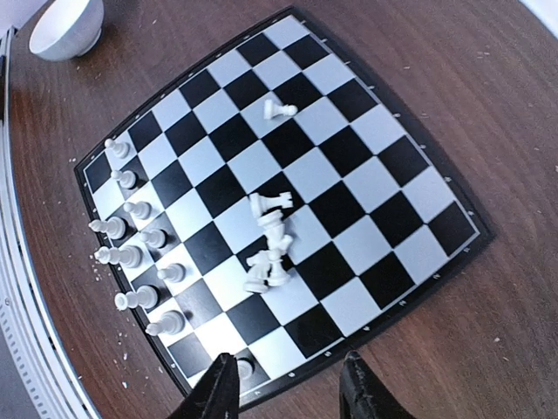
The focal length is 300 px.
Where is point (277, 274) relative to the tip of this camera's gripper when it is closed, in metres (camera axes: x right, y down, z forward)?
(-0.006, -0.009, 0.105)

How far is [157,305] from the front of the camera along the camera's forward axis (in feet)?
0.718

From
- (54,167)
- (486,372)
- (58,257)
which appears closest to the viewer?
(486,372)

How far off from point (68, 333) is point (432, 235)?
36.9cm

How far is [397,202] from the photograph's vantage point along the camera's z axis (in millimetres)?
205

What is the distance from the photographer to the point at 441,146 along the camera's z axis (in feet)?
0.729

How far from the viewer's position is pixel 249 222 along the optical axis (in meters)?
0.218

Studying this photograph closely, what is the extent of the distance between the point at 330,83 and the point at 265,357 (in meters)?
0.221

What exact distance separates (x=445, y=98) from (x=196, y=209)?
237mm

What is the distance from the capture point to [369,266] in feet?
0.659

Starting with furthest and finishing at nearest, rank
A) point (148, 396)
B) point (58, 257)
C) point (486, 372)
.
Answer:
point (58, 257)
point (148, 396)
point (486, 372)

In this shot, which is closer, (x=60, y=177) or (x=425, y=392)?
(x=425, y=392)

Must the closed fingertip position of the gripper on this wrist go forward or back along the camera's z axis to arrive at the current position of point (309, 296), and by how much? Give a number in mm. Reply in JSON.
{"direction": "forward", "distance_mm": 112}

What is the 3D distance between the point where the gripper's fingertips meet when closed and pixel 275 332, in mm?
117

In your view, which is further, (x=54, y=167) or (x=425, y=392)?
(x=54, y=167)

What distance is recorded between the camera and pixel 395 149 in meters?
0.211

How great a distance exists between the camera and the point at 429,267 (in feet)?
0.637

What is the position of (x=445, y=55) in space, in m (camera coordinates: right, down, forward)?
(0.158, -0.148, 0.234)

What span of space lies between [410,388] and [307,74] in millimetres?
273

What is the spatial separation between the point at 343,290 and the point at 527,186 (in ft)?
0.636

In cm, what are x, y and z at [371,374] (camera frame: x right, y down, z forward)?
(2.5, 4.8, 7.3)

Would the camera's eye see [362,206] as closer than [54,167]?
Yes

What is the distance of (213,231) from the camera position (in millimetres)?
221

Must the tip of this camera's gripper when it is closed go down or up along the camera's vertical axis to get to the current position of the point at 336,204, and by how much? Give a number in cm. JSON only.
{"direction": "up", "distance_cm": 5.6}

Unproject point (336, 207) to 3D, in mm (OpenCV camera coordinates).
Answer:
(38, 0, 210)

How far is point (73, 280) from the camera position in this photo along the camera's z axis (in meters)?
0.254

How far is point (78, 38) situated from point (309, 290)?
38.3 cm
